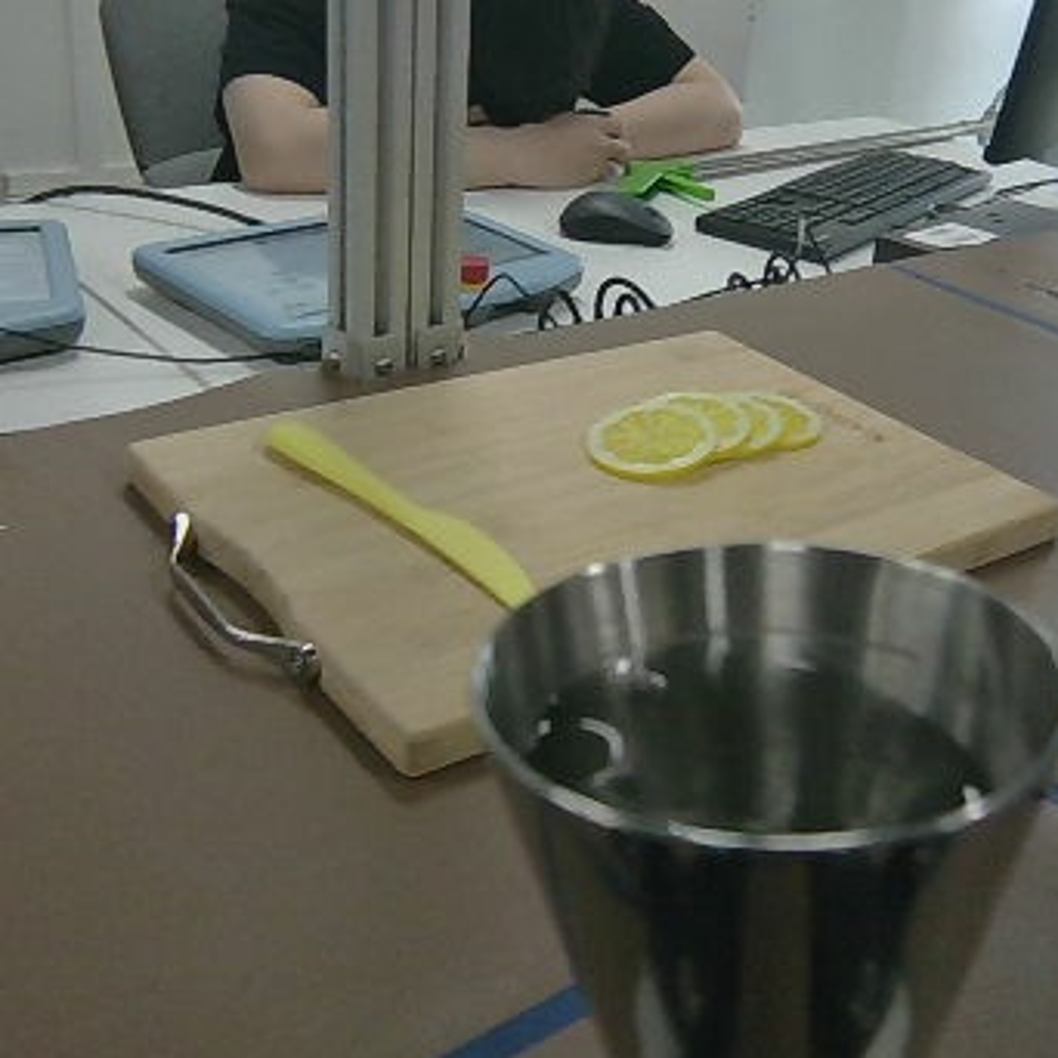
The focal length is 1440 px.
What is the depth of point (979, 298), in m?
0.949
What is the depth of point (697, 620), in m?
0.212
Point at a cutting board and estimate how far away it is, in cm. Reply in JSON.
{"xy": [481, 447], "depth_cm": 62.7}
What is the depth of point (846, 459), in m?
0.652
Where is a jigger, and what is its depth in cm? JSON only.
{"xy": [722, 904], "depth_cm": 16.3}
